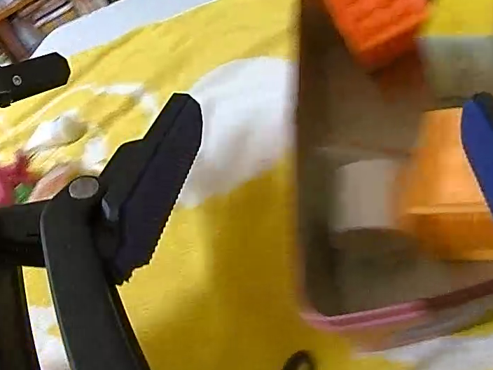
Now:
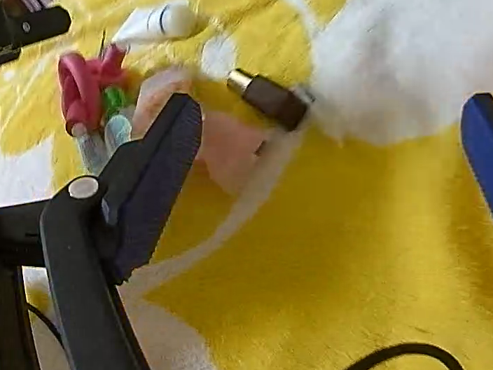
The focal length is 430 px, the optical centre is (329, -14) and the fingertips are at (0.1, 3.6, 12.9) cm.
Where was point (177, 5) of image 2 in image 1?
[68, 116]
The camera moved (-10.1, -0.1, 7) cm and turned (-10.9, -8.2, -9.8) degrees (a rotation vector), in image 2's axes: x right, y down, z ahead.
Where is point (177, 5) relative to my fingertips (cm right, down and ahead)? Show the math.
Same point in image 1: (68, 116)
Lens distortion: too large to triangulate
Estimated depth ≈ 34.7 cm
Right of the camera ≈ -12.9 cm
Down from the camera ≈ 1.7 cm
From the fingertips = (right, down, depth) - fingertips = (-12.9, 1.7, 34.7) - (0.1, 3.6, 12.9) = (-13.0, -1.9, 21.8) cm
Between the fingers? no
